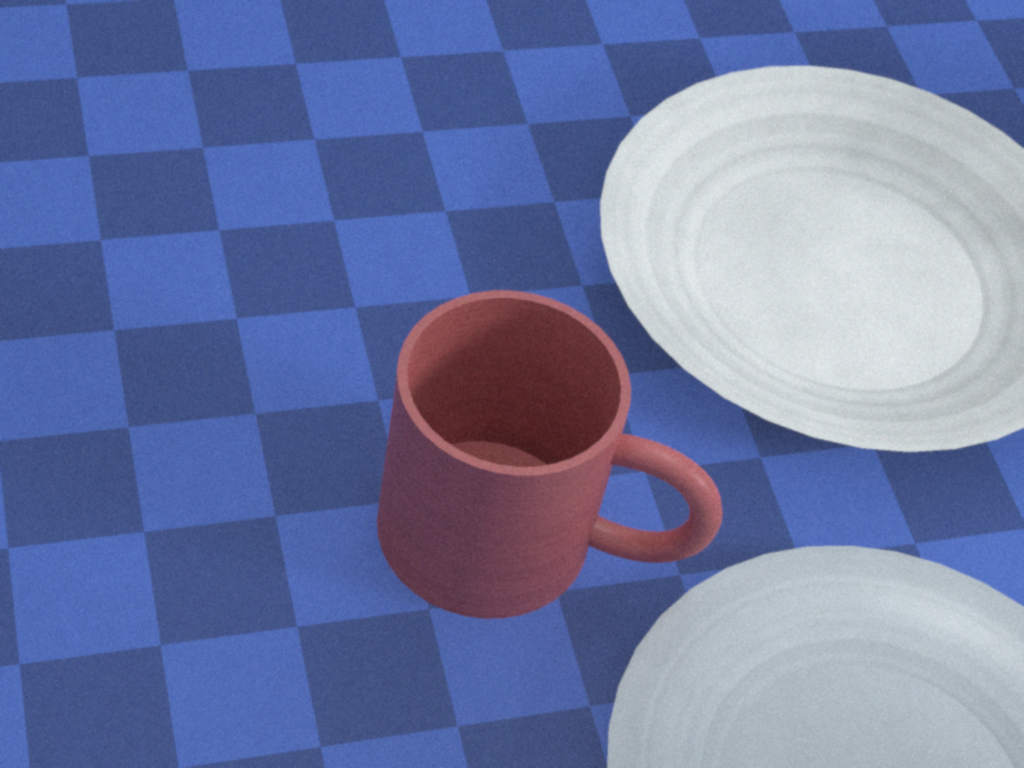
the plate at column 829, row 254 z-depth (cm)	73
the mug at column 517, row 413 z distance from camera (cm)	64
closer to camera (the spot at pixel column 570, row 319 vs the spot at pixel column 826, row 358)	spot at pixel column 570, row 319
lens-to-spot at pixel column 859, row 362 distance (cm)	70
depth at the spot at pixel column 178, row 371 (cm)	66
closest to lens, the spot at pixel column 415, row 174 or the spot at pixel column 658, row 449	spot at pixel column 658, row 449
the spot at pixel column 821, row 421 z-depth (cm)	66
